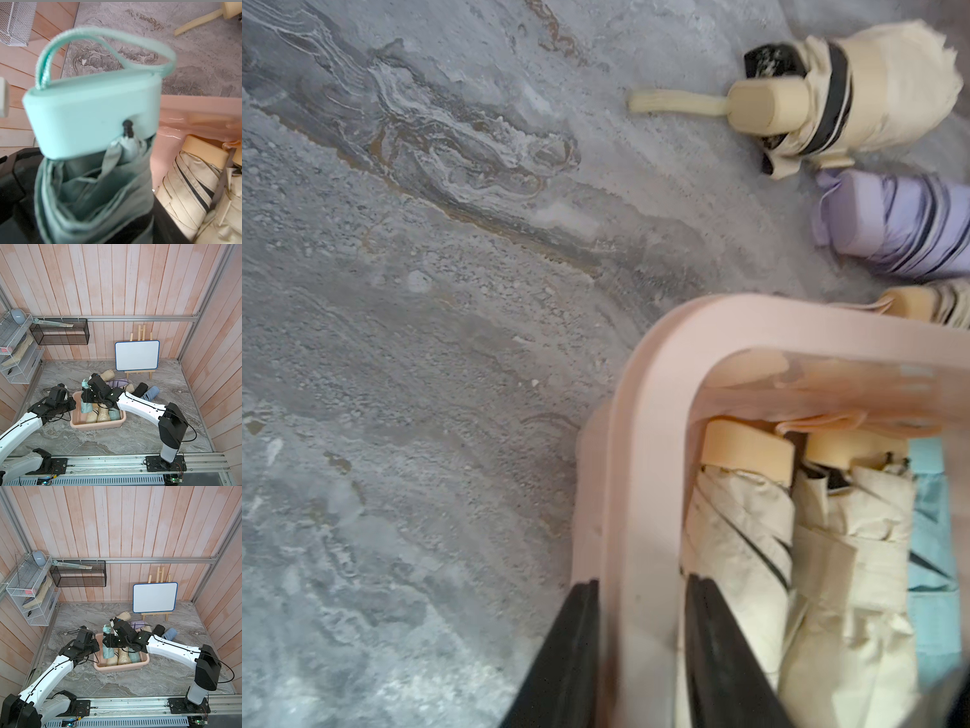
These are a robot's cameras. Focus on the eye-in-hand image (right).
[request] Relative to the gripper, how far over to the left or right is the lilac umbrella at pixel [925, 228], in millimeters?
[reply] 183 to the right
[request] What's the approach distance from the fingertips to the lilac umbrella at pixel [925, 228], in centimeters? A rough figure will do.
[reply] 22
